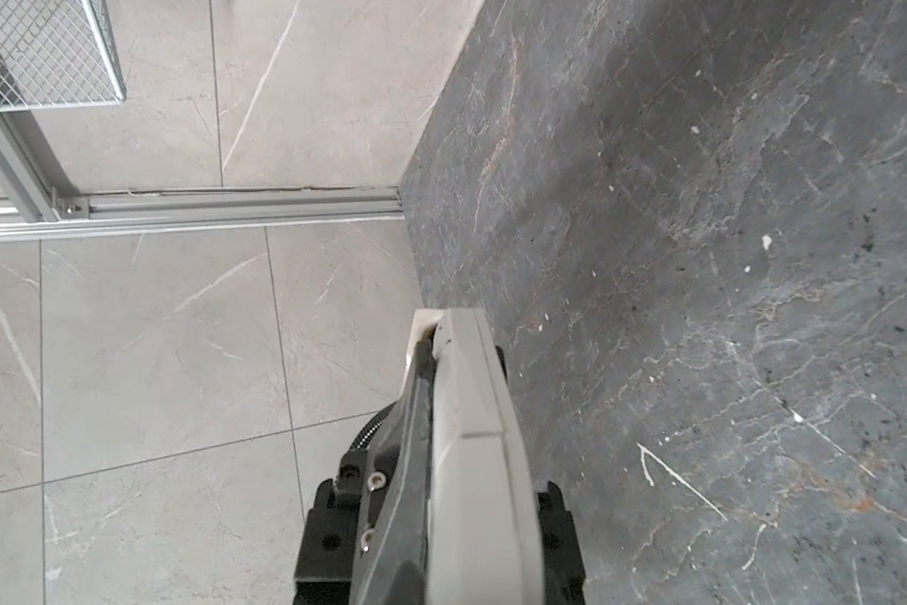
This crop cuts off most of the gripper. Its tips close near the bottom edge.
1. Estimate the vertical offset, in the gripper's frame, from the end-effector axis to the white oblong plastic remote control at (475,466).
Up by 2.1cm.
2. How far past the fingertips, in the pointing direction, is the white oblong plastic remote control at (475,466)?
0.6cm.
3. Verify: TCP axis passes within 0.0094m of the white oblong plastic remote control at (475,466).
no
